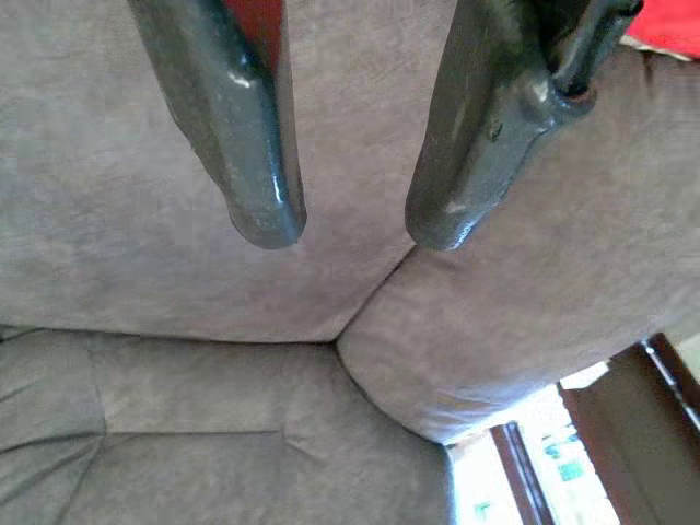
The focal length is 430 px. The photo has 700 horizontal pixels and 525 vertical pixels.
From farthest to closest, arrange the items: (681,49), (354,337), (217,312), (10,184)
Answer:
(354,337) → (217,312) → (10,184) → (681,49)

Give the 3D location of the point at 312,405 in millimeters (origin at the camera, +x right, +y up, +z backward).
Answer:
(-56, -203, -613)

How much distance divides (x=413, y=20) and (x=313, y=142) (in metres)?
0.121

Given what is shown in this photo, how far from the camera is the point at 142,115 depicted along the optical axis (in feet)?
1.049

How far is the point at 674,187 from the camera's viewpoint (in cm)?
32.1

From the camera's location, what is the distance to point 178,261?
0.445 meters

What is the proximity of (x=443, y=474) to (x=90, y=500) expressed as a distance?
486mm

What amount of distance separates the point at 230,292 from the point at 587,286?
37.5cm

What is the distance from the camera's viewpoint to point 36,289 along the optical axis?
46.4cm

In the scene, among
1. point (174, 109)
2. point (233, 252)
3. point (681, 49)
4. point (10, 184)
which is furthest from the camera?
point (233, 252)

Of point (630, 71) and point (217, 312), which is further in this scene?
point (217, 312)

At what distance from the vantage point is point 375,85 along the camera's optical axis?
34.0 cm

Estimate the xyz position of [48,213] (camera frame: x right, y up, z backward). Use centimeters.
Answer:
(-26.8, 4.4, -37.7)

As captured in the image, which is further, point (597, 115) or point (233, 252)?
point (233, 252)

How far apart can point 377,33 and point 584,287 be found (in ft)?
0.936

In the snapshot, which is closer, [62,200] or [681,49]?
[681,49]

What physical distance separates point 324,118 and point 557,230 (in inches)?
8.68

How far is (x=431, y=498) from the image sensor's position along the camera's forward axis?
2.086ft

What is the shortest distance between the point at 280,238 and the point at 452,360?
476mm

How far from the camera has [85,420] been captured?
0.528 metres

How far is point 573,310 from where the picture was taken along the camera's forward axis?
16.35 inches

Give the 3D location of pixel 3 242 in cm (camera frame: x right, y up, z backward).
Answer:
(-32.8, 2.0, -40.2)

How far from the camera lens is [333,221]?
43.3 centimetres
